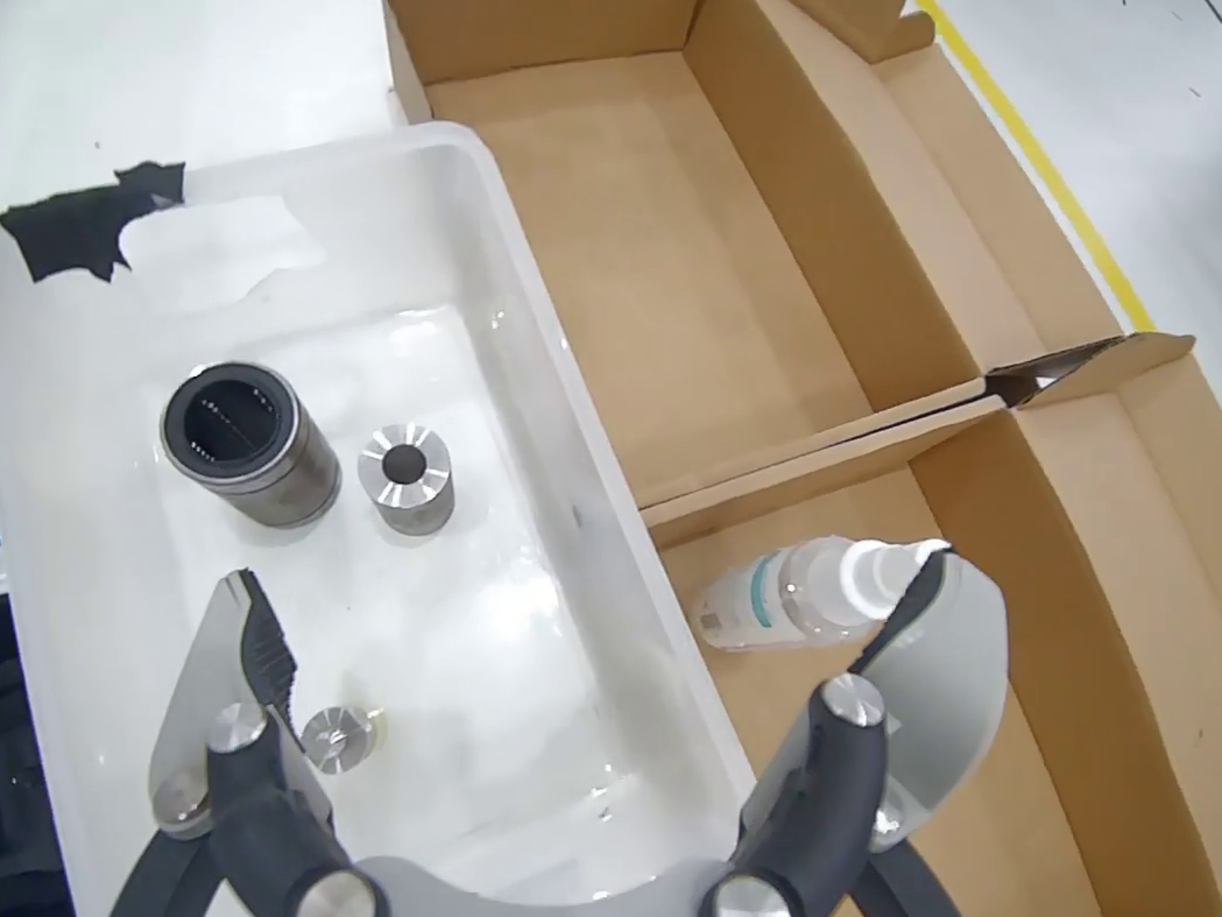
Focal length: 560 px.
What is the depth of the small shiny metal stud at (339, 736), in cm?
19.8
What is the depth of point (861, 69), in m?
0.389
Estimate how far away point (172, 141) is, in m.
0.311
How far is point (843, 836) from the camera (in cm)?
6.8
